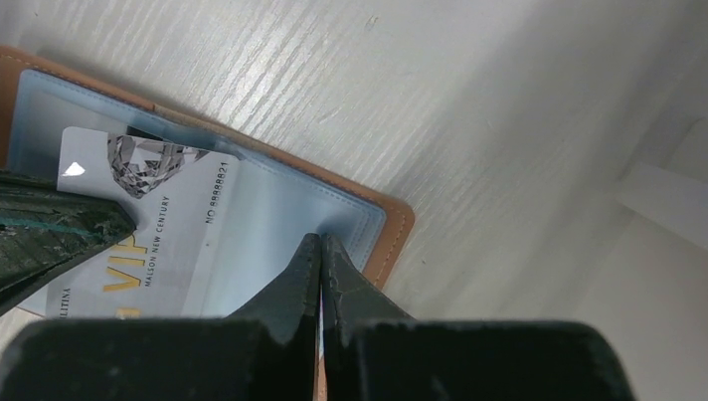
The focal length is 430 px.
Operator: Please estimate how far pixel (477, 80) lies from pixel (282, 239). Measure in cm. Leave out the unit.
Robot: 8.7
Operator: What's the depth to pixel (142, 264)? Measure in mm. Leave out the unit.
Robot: 151
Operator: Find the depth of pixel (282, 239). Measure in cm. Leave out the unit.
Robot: 16.0
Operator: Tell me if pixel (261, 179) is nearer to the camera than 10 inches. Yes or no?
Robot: yes
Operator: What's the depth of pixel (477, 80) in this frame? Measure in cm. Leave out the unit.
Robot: 14.1
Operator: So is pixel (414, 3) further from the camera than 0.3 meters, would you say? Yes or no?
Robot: no
